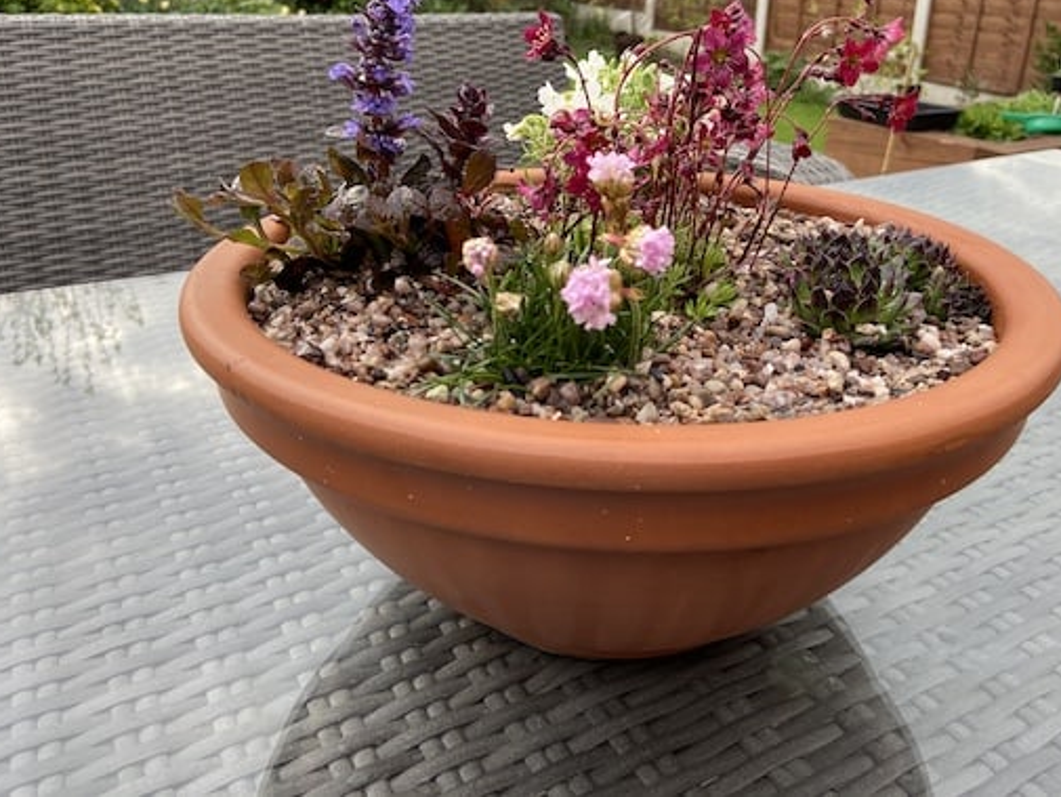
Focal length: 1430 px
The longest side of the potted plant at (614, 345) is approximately 390 millimetres.
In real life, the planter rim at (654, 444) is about 326 millimetres long.
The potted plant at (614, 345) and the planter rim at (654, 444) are 117 millimetres apart.
